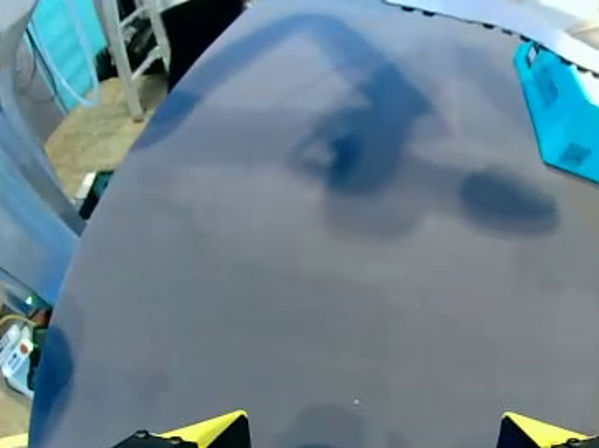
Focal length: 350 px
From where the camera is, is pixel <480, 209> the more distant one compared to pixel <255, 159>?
No
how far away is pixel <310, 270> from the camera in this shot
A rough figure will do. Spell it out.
Thirty-seven centimetres
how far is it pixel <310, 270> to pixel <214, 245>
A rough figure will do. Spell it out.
Twelve centimetres
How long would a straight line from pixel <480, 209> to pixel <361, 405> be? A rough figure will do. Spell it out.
Twenty-eight centimetres
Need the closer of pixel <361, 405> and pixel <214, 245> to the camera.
Pixel <361, 405>
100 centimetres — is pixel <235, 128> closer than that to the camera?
Yes
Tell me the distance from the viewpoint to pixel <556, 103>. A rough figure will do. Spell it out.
Forty-one centimetres
